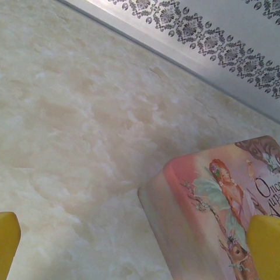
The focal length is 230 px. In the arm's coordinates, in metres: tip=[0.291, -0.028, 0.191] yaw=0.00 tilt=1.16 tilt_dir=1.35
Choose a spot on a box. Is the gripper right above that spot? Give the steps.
Box: pixel (228, 204)
Where the gripper would land: (49, 276)
Gap right in the picture ≈ 0.164 m
Gap up in the picture ≈ 0.072 m
Picture right, in the arm's axes = (cos(yaw), sin(yaw)) = (cos(0.00), sin(0.00)) = (1.000, 0.000)
Picture up, in the arm's axes = (-sin(yaw), cos(yaw)) = (0.000, 1.000)
Move = gap right × picture right + gap up × picture up = 0.164 × (1.000, 0.000) + 0.072 × (0.000, 1.000) = (0.164, 0.072) m
Goal = tip + move = (0.291, -0.028) + (0.164, 0.072) = (0.455, 0.044) m
Length of the move = √(0.164² + 0.072²) = 0.179 m
Lined up (within 0.02 m)? 0.179 ≥ 0.02, so no
